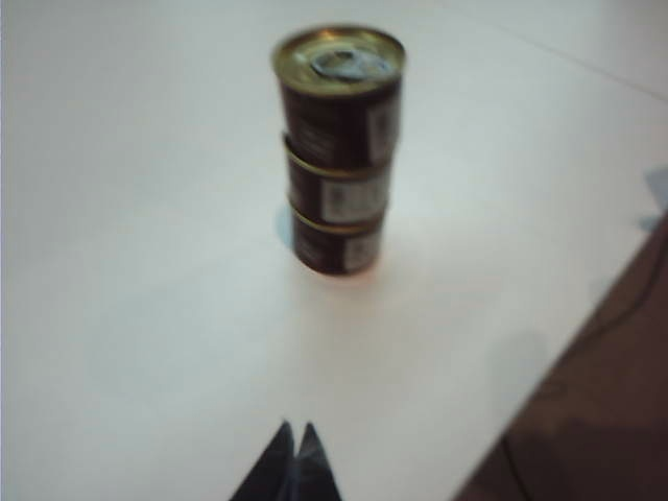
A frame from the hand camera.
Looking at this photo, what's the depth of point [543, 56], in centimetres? 42.7 centimetres.
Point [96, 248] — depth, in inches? 10.3 inches.
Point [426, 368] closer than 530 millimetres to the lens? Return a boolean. True
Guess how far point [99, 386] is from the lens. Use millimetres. 211 millimetres.
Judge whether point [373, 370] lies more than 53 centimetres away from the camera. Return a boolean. False
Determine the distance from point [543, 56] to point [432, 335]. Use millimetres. 319 millimetres.
